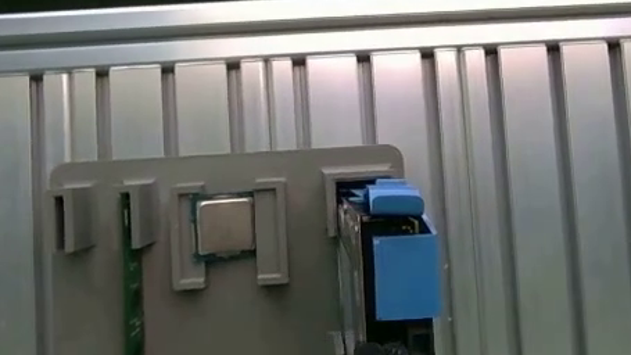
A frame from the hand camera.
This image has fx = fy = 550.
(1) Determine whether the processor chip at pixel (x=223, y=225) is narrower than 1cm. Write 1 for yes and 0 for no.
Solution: 0
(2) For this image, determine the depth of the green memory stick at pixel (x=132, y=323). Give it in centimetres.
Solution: about 28.9cm
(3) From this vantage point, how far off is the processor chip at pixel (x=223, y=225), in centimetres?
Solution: about 30.3cm
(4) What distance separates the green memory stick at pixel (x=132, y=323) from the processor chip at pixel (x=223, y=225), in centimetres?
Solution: about 6.9cm
